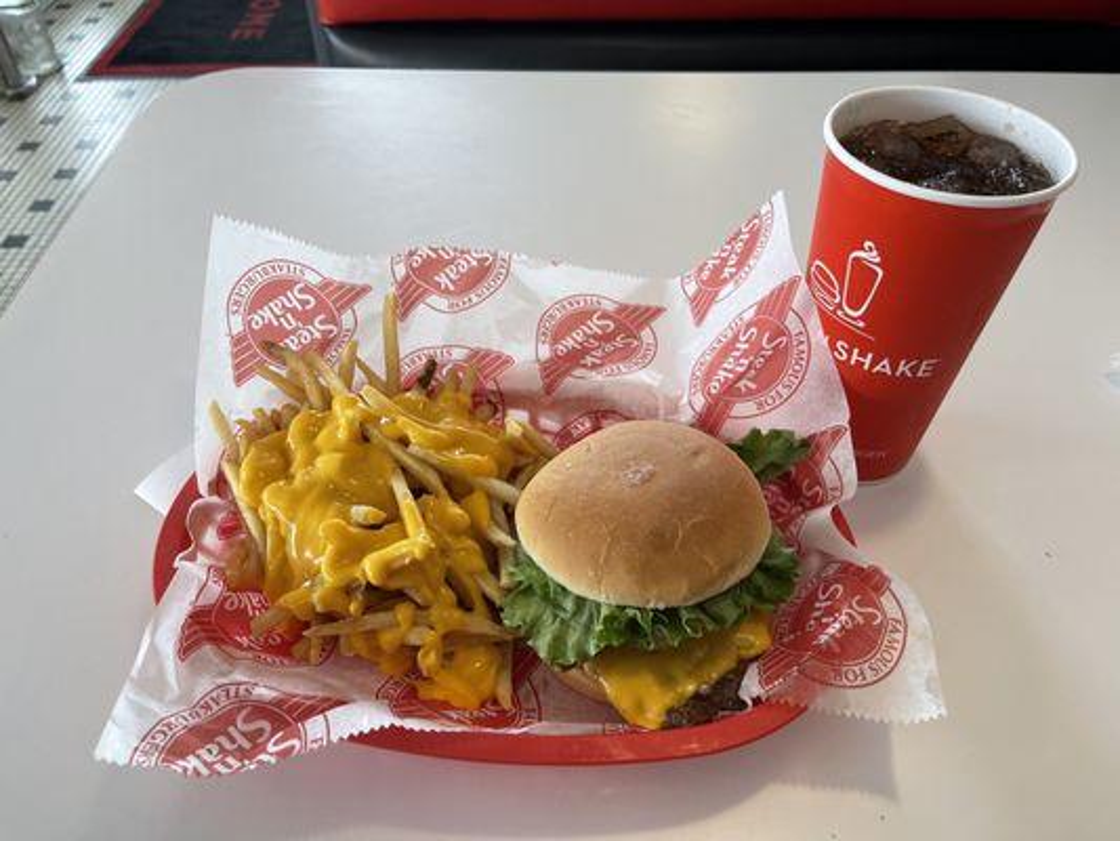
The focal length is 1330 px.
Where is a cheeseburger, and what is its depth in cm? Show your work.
Pixel: (652, 568)
Edges: (614, 707), (692, 429)
Size in pixels = √((692 − 614)² + (707 − 429)²) = 289 px
Physical size ≈ 10.5 cm
Distance from the camera = focal length × physical size ÷ size in pixels = 1330 × 10.5 ÷ 289 = 48.3 cm
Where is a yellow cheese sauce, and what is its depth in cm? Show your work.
Pixel: (385, 532)
Edges: (318, 411), (469, 705)
Size in pixels = √((469 − 318)² + (705 − 411)²) = 331 px
Physical size ≈ 12.7 cm
Distance from the camera = focal length × physical size ÷ size in pixels = 1330 × 12.7 ÷ 331 = 51.0 cm
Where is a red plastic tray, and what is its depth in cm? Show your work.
Pixel: (526, 743)
Edges: (154, 585), (784, 724)
Size in pixels = √((784 − 154)² + (724 − 585)²) = 645 px
Physical size ≈ 22.6 cm
Distance from the camera = focal length × physical size ÷ size in pixels = 1330 × 22.6 ÷ 645 = 46.6 cm
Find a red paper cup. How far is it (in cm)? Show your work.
Pixel: (915, 263)
Edges: (860, 478), (965, 91)
Size in pixels = √((965 − 860)² + (478 − 91)²) = 401 px
Physical size ≈ 15.0 cm
Distance from the camera = focal length × physical size ÷ size in pixels = 1330 × 15.0 ÷ 401 = 49.8 cm
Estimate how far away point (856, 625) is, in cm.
48.6
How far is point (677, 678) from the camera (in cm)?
48.5
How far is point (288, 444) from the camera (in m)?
0.537
